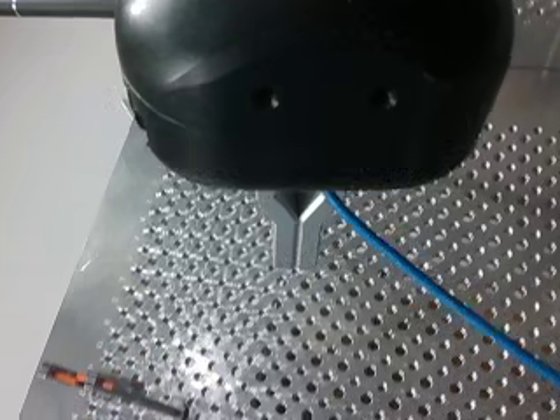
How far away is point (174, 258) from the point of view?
0.468m

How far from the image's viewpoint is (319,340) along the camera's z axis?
16.42 inches

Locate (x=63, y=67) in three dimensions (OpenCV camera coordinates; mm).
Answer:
(-256, -169, 624)

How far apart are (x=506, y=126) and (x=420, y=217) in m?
0.115

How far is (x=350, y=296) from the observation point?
42.7 cm

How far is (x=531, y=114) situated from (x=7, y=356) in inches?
19.84

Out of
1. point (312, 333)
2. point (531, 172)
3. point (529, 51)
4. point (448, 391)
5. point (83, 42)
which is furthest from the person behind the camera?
point (83, 42)

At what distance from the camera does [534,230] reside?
430 millimetres

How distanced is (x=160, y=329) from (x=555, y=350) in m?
0.299

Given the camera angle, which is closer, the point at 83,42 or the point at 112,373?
the point at 112,373

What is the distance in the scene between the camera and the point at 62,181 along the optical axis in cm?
53.6

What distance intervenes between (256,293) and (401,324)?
11.8cm

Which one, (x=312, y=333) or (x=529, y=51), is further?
(x=529, y=51)

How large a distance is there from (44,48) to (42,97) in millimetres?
88

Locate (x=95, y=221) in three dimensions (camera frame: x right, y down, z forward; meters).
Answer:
(-0.176, 0.011, 0.501)

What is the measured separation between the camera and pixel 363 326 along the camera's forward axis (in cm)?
41.4

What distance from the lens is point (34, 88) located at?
2.018ft

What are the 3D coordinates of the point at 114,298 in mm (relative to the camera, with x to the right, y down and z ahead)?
(-145, 78, 459)

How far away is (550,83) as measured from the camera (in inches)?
19.35

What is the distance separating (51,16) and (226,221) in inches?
17.04

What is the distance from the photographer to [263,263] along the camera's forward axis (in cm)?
45.2

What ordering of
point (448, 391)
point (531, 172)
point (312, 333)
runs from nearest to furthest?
point (448, 391), point (312, 333), point (531, 172)
